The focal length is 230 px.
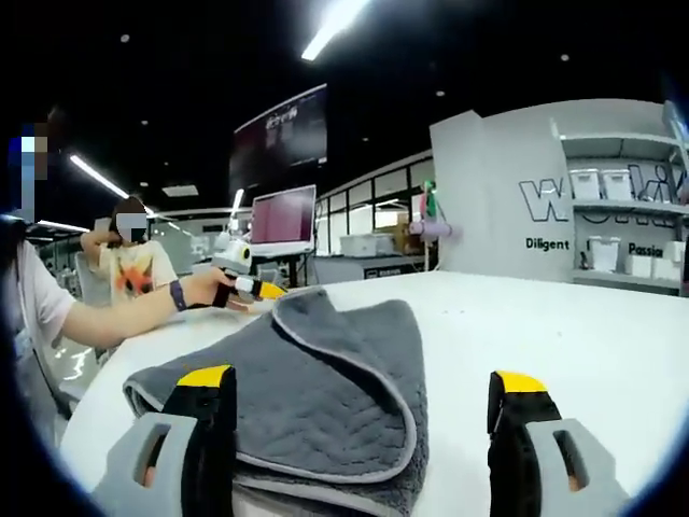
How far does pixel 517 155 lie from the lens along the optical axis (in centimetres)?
192.0

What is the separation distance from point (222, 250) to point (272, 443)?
397 millimetres

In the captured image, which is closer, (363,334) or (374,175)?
(363,334)

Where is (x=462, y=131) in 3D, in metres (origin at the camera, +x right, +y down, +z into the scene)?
(1.327, -1.766, 2.291)

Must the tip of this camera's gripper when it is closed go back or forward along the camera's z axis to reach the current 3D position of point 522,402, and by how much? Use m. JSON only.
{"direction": "back", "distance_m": 0.066}

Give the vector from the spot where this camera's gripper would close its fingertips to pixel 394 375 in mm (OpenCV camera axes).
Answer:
(21, 38, 58)

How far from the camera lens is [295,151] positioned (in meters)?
0.742

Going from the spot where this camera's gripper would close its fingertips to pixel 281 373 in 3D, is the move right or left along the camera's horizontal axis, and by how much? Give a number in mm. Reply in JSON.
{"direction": "left", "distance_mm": 82}

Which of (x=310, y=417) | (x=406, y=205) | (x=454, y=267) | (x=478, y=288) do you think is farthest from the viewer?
(x=406, y=205)

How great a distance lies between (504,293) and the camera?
0.552m

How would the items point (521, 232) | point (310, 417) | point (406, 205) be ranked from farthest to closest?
point (406, 205)
point (521, 232)
point (310, 417)

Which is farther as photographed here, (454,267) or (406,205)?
(406,205)

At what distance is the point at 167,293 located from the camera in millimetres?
328

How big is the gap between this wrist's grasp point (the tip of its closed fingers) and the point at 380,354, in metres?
0.104

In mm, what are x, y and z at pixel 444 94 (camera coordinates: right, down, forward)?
(963, -1979, 1852)

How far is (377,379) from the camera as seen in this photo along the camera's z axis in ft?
0.522

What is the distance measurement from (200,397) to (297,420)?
0.276 feet

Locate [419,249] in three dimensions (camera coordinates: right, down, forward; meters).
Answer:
(0.815, -0.281, 2.958)

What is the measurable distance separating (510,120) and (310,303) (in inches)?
121.73

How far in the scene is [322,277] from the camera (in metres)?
2.964

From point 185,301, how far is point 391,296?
49.3 centimetres

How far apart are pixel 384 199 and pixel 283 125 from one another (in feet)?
13.186

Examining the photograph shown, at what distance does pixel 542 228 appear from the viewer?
6.048 ft

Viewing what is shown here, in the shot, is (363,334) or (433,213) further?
(433,213)

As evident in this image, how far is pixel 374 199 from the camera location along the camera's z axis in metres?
4.827

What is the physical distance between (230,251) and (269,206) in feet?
1.965

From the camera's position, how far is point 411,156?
3740 millimetres
